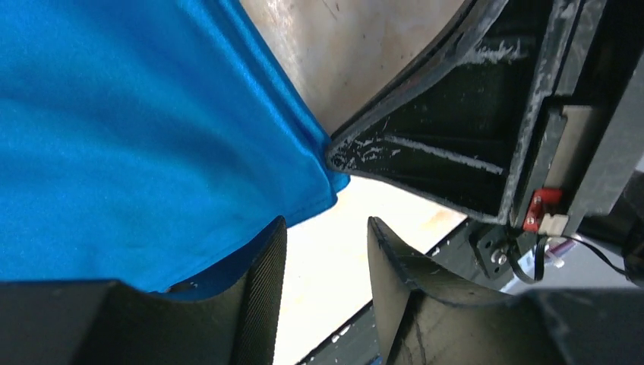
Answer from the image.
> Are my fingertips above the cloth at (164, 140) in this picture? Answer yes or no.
No.
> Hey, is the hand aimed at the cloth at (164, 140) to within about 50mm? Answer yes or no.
No.
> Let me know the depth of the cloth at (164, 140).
131mm.
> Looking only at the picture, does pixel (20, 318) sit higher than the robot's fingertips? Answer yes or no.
No.
